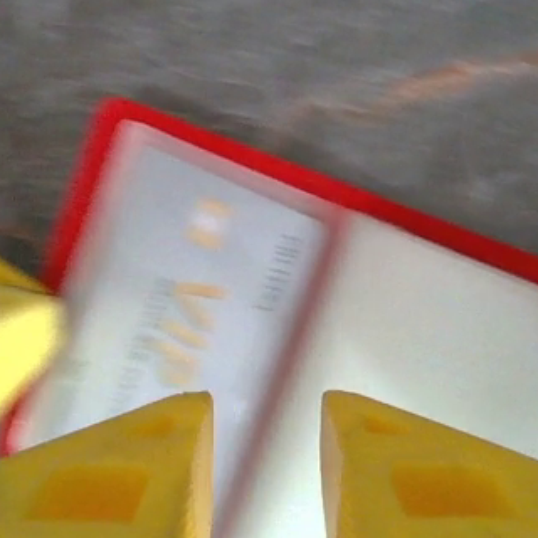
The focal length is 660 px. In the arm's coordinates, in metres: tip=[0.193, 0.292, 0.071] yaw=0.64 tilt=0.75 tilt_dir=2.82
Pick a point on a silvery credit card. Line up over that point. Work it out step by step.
Silvery credit card: at (187, 298)
Spot straight below the gripper: (374, 376)
Offset right in the picture ~ -0.046 m
Offset up in the picture ~ 0.014 m
Picture right, in the arm's axes = (cos(yaw), sin(yaw)) = (cos(0.64), sin(0.64)) = (0.802, 0.597)
Picture up, in the arm's axes = (-sin(yaw), cos(yaw)) = (-0.597, 0.802)
Move = offset right * picture right + offset up * picture up = -0.046 * (0.802, 0.597) + 0.014 * (-0.597, 0.802) = (-0.045, -0.016) m
Goal = tip + move = (0.193, 0.292) + (-0.045, -0.016) = (0.148, 0.276) m
Length of the move = sqrt((-0.045)**2 + (-0.016)**2) = 0.048 m
Lined up to begin with (within 0.02 m)? 0.048 >= 0.02, so no
